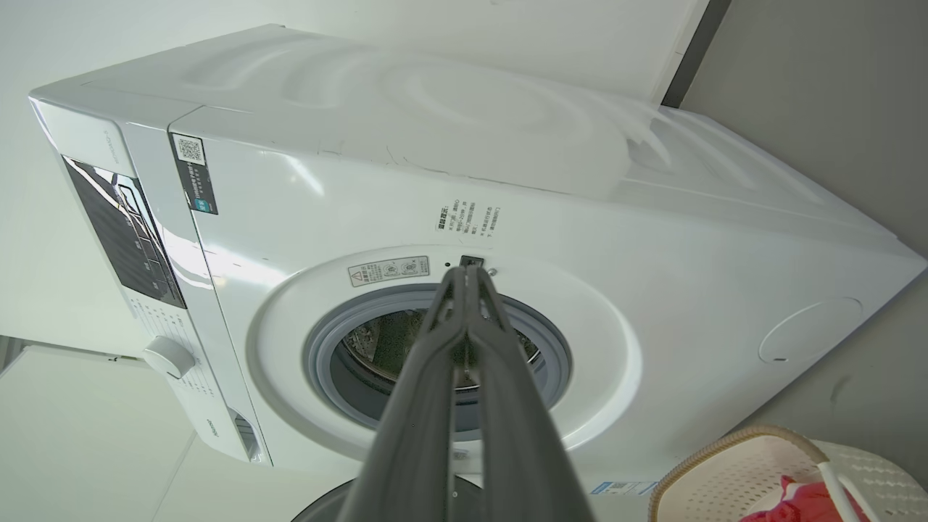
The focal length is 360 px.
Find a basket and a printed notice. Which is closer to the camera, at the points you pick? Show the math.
Basket: pixel (720, 486), depth ≈ 47.3 cm
Printed notice: pixel (407, 267), depth ≈ 35.2 cm
Comparison: 35.2 < 47.3
Answer: printed notice
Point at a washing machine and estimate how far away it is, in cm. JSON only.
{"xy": [301, 167], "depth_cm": 26.8}
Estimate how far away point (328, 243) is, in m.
0.311
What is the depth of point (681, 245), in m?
0.311
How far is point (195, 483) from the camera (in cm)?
97.3
